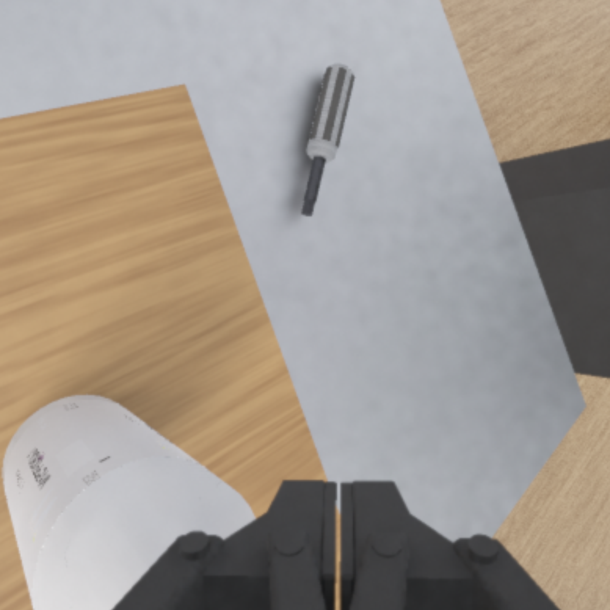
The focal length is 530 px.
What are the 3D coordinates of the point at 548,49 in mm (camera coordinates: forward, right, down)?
(1932, 933, -981)

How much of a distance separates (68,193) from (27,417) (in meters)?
0.12

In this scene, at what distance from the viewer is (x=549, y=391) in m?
0.55

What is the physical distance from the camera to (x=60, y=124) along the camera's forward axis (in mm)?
292

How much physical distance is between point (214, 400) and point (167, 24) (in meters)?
0.23

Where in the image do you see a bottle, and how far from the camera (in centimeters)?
(112, 524), 16.3 centimeters

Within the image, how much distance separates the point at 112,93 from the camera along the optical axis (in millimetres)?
307

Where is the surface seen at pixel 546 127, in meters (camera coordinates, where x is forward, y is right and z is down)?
(1.938, 0.921, -0.675)

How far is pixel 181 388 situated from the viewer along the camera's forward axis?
0.34 meters

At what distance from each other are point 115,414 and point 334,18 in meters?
0.32

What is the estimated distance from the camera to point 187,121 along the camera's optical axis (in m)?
0.33

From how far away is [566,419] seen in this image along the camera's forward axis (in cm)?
56.7

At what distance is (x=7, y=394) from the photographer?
0.938ft

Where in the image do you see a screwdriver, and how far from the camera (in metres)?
(326, 127), 0.361 metres

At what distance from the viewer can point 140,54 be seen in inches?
12.36

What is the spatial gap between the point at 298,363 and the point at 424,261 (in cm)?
14.6
